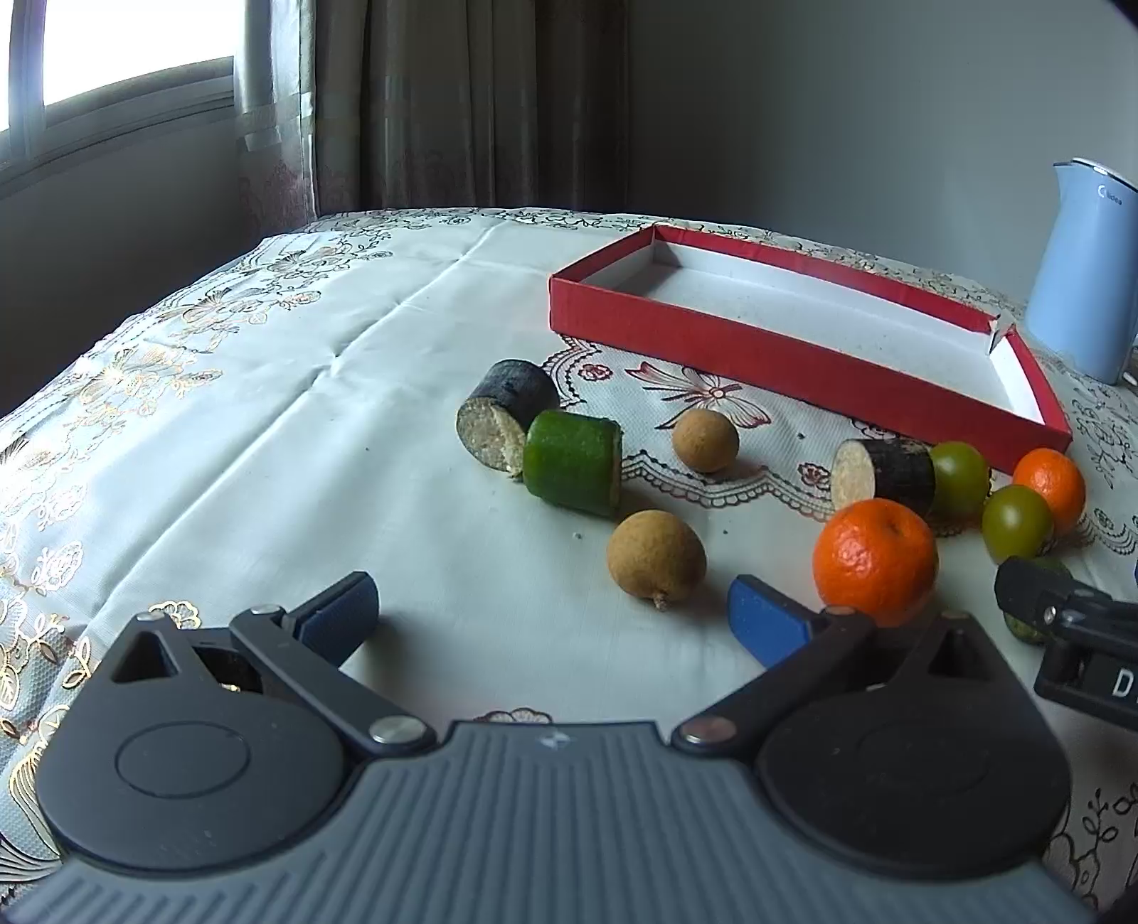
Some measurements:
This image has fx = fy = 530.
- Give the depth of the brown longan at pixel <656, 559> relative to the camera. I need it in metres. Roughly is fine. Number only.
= 0.15
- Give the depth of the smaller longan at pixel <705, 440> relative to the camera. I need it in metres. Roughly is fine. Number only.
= 0.20
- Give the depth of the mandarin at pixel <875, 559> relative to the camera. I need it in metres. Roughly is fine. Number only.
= 0.14
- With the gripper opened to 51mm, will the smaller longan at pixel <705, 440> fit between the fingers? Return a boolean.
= True
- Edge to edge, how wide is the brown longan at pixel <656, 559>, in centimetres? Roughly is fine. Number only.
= 3
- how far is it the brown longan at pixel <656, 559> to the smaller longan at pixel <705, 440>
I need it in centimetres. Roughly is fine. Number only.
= 7
